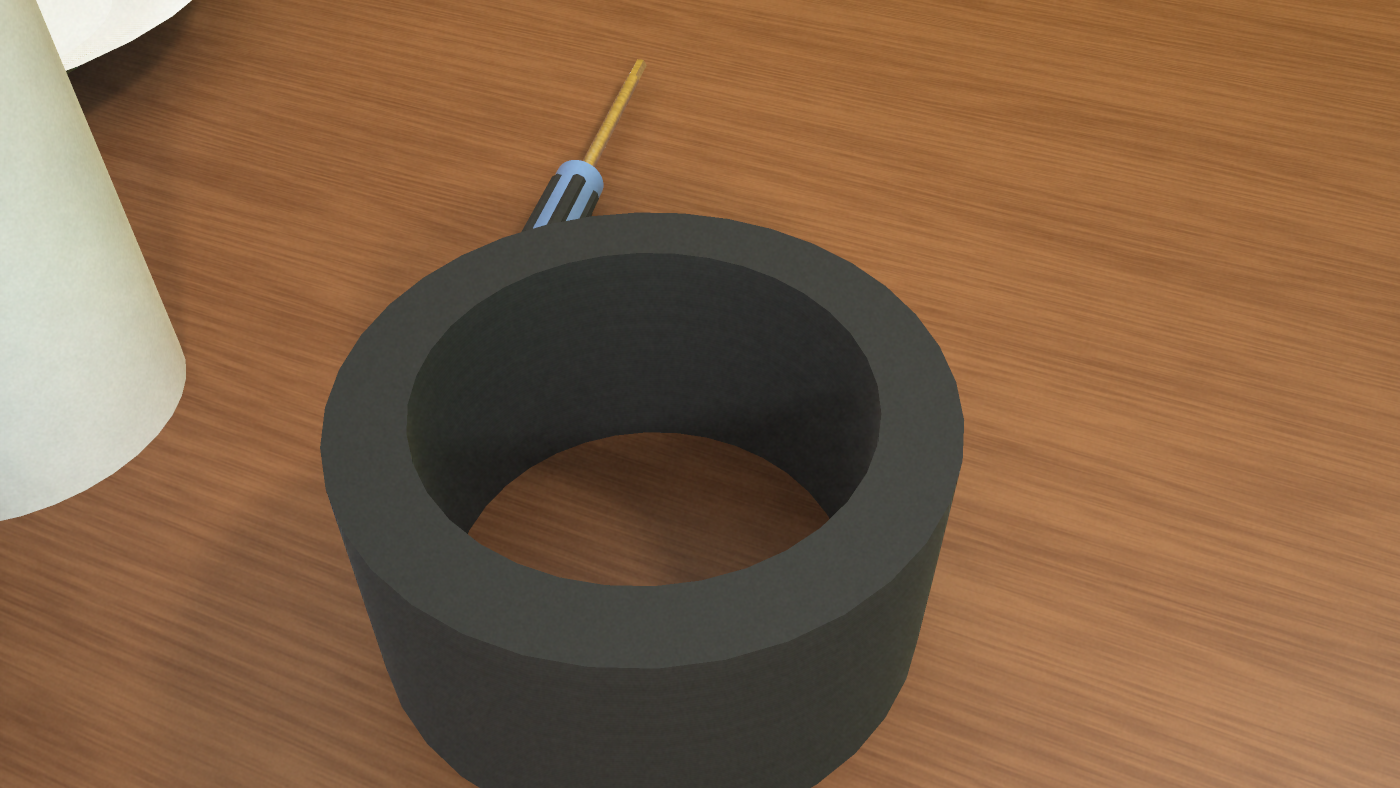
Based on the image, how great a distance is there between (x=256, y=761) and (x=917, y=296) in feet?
0.583

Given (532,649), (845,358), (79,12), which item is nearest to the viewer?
(532,649)

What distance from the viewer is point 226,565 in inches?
8.50

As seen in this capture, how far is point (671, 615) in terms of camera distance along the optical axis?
151mm

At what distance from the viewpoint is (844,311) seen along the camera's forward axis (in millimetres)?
197

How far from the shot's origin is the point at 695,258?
209mm

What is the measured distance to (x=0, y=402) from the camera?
0.680 ft

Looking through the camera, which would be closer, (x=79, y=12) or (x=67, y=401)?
(x=67, y=401)

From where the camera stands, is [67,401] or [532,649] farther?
[67,401]

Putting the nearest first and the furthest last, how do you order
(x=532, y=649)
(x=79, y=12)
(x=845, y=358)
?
(x=532, y=649), (x=845, y=358), (x=79, y=12)

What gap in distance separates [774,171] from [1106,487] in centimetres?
13.3

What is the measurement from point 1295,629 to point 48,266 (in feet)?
0.778

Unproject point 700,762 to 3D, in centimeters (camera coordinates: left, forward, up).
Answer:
(0.0, 16.4, -5.4)

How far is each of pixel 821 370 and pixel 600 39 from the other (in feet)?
0.683

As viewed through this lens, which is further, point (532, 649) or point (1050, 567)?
point (1050, 567)

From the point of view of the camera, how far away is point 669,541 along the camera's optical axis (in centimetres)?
22.1

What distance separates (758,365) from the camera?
8.68 inches

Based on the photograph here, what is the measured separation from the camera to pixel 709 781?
168 millimetres

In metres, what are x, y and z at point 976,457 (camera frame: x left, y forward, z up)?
(-0.059, 0.238, -0.013)

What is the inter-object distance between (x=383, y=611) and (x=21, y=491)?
0.105 metres

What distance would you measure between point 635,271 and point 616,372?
2.6 cm

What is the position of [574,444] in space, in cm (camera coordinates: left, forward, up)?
(2.7, 23.9, -1.1)

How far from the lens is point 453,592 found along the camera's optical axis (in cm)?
15.3
